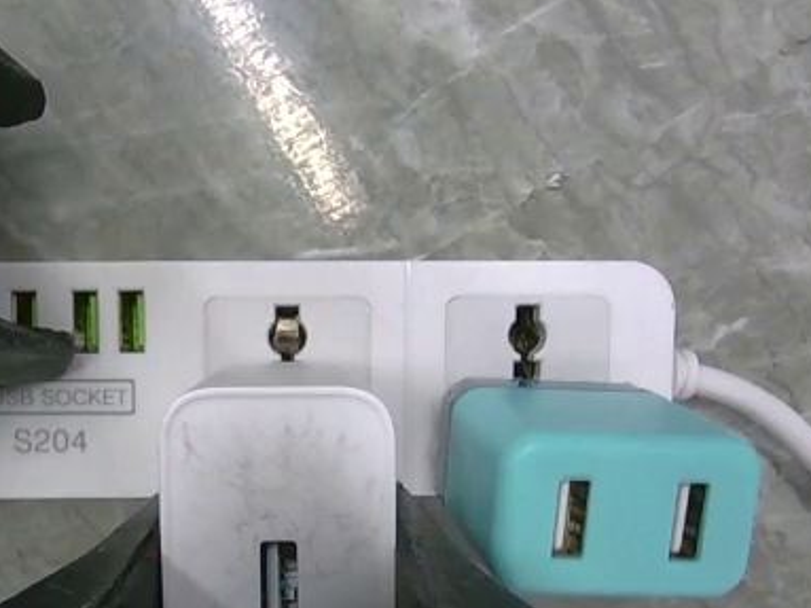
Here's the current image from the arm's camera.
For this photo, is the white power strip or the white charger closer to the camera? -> the white charger
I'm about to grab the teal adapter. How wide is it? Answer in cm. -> roughly 5.0 cm
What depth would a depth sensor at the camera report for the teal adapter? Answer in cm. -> roughly 12.3 cm
